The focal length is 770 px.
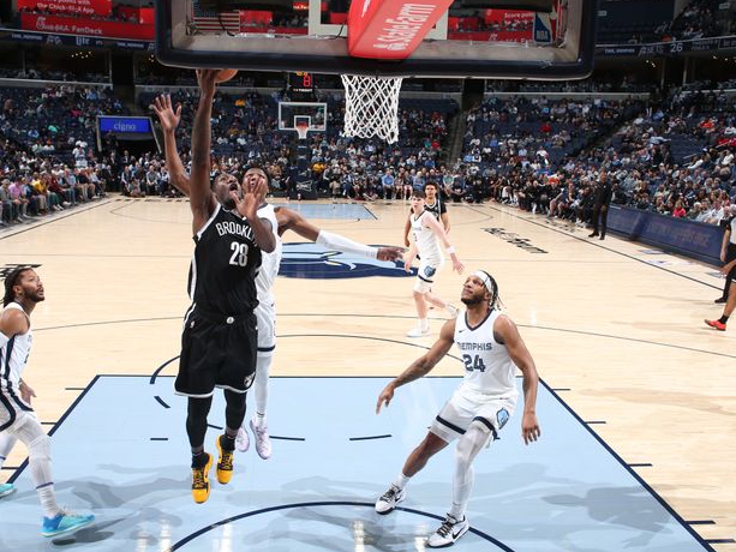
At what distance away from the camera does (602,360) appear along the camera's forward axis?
9.07 meters

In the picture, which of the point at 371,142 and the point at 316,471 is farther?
the point at 371,142

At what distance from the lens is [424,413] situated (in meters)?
7.07

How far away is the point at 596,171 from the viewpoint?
2951 cm

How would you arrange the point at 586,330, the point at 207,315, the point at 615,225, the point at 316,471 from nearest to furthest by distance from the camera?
the point at 207,315
the point at 316,471
the point at 586,330
the point at 615,225

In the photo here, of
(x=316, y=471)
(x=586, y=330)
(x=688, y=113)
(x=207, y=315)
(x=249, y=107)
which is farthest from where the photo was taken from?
(x=249, y=107)

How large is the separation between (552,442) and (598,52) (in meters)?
35.0

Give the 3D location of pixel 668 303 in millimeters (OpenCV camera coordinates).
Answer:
(4773, 433, 12480)

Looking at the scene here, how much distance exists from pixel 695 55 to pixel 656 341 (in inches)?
1314

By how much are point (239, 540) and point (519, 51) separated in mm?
3707

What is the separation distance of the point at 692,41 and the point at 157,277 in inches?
1165

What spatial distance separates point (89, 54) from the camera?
144 ft

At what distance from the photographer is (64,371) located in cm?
800

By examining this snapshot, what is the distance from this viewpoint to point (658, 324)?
36.0 ft

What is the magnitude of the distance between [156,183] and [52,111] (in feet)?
31.5

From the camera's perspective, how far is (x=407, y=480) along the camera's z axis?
5.07 metres

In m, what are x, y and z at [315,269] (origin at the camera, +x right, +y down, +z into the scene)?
(-1.00, -0.12, 14.59)

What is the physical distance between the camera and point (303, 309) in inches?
443

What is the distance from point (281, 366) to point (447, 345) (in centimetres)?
390

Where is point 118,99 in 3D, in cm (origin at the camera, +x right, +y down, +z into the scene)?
(-1316, -932, 4065)

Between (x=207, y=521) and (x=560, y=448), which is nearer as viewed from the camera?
(x=207, y=521)

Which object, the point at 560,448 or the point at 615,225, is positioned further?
the point at 615,225

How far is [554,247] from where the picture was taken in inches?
739
